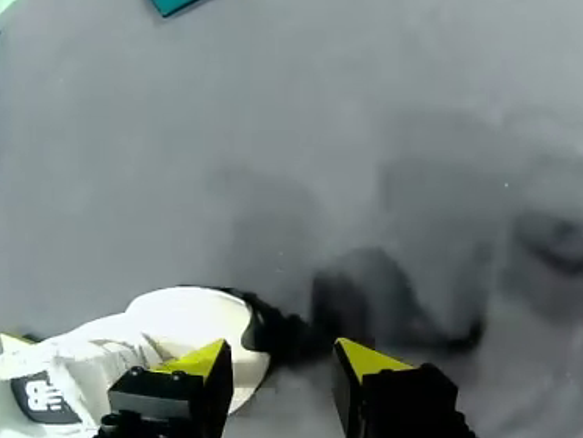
I need to know: is the spot at pixel <546, 287> nearer the camera than the spot at pixel <28, 312> is?
Yes
What depth would a depth sensor at the camera report for the spot at pixel <119, 276>? Report lengths in millimetres. A rough figure will do.
254 mm
Give the depth of the spot at pixel <130, 202> relative to the camera. Report lengths in millimetres. A rough figure will do.
262 mm
how far is it the spot at pixel <546, 287> to the spot at pixel <499, 0>
Report lengths in millimetres. A rough figure will do.
305 mm
